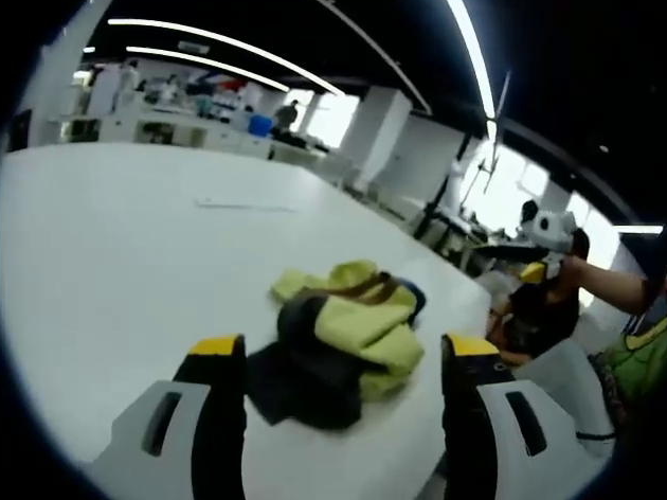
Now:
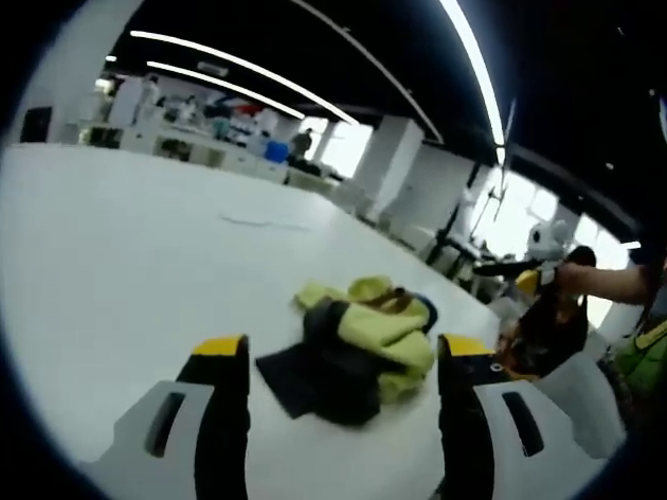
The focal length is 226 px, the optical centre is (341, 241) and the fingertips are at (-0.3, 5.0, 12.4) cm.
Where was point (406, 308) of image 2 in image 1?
[390, 296]
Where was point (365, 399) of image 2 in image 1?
[346, 403]
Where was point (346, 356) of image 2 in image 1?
[324, 359]
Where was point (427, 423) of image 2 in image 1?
[407, 420]
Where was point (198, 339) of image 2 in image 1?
[190, 339]
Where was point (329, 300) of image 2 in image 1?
[307, 293]
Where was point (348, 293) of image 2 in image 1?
[330, 278]
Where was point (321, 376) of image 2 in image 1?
[298, 379]
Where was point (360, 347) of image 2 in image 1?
[338, 349]
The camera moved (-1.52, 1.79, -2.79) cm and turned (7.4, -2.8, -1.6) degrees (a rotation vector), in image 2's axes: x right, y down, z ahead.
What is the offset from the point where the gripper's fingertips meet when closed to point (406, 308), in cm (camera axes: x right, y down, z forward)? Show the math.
In image 1: (390, 296)
Lens distortion: too large to triangulate
Depth by eye ≈ 31.1 cm
Right of the camera ≈ 9.5 cm
Down from the camera ≈ 9.8 cm
From the fingertips = (right, down, depth) - fingertips = (9.5, 9.8, 31.1) - (-0.3, 5.0, 12.4) = (9.8, 4.8, 18.7) cm
If I closed now, would that point be between the fingertips? no
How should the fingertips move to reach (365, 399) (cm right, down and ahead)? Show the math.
In image 1: (346, 403)
Lens distortion: too large to triangulate
Depth by eye ≈ 16.3 cm
Right of the camera ≈ 2.2 cm
Down from the camera ≈ 14.0 cm
From the fingertips = (right, down, depth) - fingertips = (2.2, 14.0, 16.3) - (-0.3, 5.0, 12.4) = (2.5, 9.0, 3.9) cm
If I closed now, would that point be between the fingertips? no
